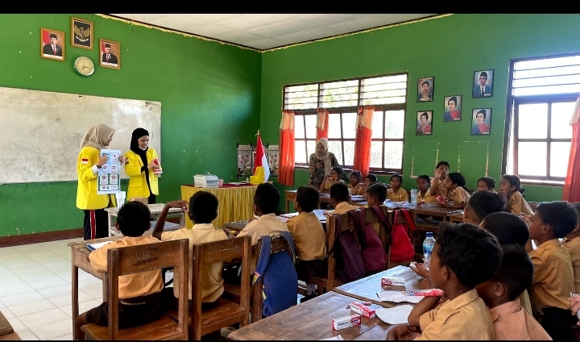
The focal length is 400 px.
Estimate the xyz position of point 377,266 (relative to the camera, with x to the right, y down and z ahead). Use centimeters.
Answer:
(66, 72, 304)

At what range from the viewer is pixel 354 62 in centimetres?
666

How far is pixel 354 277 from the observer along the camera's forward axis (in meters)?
2.88

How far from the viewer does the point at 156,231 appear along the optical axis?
265 cm

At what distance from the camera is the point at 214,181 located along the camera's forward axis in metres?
6.11

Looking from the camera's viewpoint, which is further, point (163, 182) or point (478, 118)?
point (163, 182)

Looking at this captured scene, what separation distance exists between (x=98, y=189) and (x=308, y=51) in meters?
4.62

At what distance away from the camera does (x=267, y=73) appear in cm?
794

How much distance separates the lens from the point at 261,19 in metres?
5.99

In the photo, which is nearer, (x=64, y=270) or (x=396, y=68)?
(x=64, y=270)

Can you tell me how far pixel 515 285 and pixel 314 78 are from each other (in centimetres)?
623

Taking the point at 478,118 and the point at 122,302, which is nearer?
the point at 122,302

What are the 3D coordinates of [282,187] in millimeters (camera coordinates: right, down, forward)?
(-150, 323, 7836)

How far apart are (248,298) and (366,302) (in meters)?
0.78

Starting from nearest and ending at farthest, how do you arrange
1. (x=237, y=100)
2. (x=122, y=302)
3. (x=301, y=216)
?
(x=122, y=302)
(x=301, y=216)
(x=237, y=100)

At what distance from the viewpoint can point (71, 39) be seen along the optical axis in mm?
5473

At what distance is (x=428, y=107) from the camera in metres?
5.87

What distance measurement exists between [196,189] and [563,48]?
509cm

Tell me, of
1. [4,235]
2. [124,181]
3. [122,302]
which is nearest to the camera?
[122,302]

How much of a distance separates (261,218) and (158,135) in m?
4.39

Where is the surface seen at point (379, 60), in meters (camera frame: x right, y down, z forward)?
(1.42, -1.76, 6.38)

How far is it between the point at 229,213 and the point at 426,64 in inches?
144

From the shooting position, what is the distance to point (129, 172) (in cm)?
449
